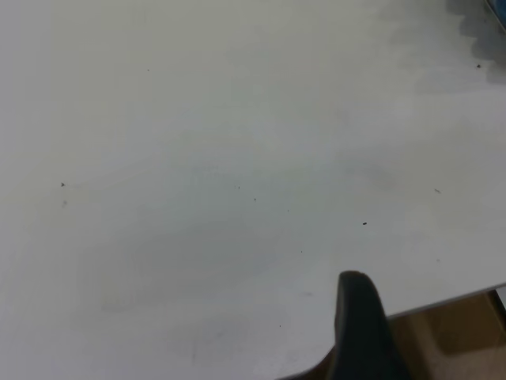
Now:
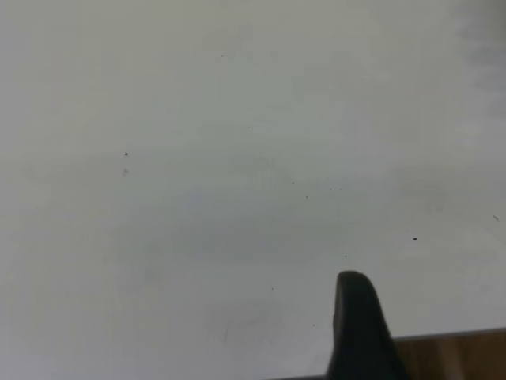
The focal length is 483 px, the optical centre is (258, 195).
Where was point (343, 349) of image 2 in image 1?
on the gripper
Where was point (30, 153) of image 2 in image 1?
out of view
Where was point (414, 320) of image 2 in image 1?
hidden
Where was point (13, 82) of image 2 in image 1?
out of view
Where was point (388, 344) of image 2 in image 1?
on the gripper
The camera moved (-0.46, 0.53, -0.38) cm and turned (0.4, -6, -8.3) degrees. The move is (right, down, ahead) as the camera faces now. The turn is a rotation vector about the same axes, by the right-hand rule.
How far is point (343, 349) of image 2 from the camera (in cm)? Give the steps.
In image 1: it moves with the camera, so can't triangulate
Depth ≈ 8.9 cm
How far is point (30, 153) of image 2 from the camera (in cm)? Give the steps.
In image 1: out of view, so can't triangulate
Depth ≈ 41.9 cm
